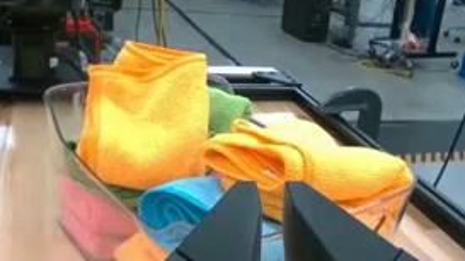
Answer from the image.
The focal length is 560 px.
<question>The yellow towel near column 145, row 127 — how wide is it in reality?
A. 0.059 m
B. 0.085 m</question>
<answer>B</answer>
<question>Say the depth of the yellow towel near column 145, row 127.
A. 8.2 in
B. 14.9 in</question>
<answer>B</answer>
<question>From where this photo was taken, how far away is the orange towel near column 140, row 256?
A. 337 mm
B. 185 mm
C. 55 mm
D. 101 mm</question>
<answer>A</answer>
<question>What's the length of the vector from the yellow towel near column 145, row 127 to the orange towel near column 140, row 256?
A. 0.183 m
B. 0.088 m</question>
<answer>B</answer>
